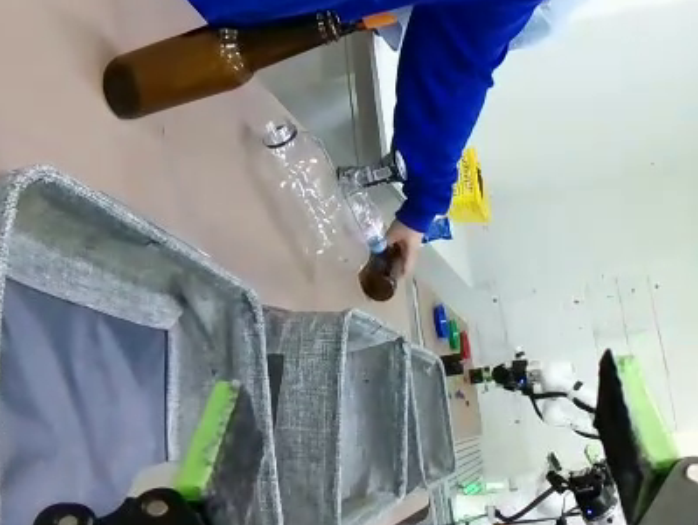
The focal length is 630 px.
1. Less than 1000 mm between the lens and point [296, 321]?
Yes.
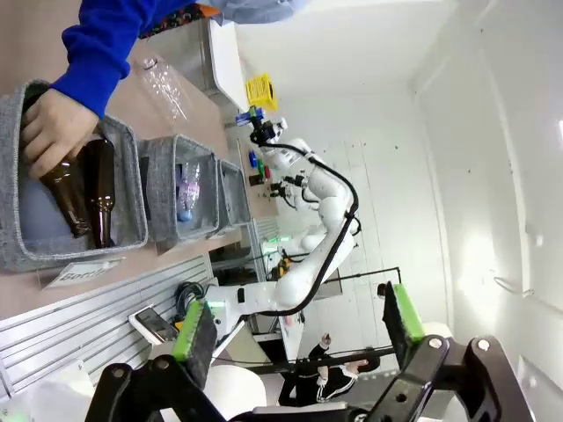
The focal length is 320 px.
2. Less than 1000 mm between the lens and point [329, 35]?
No.
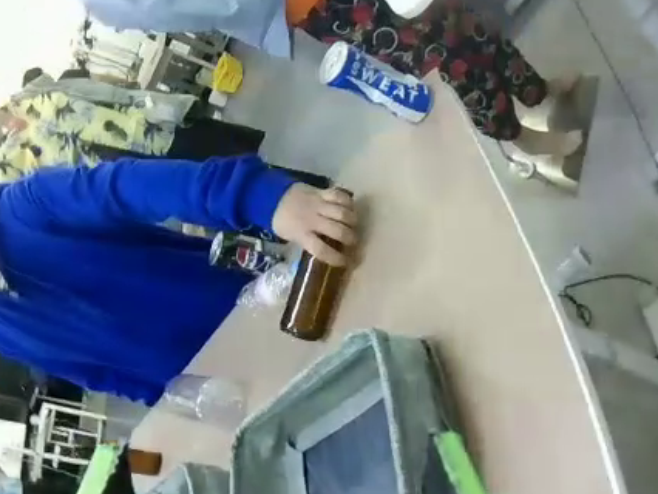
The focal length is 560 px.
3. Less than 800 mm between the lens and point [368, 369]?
Yes.
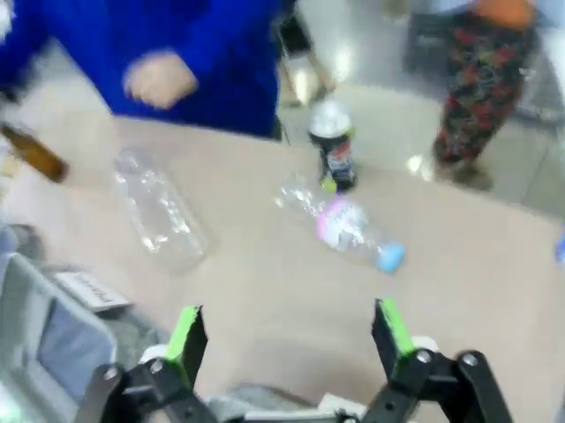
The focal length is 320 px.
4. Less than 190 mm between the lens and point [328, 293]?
No.
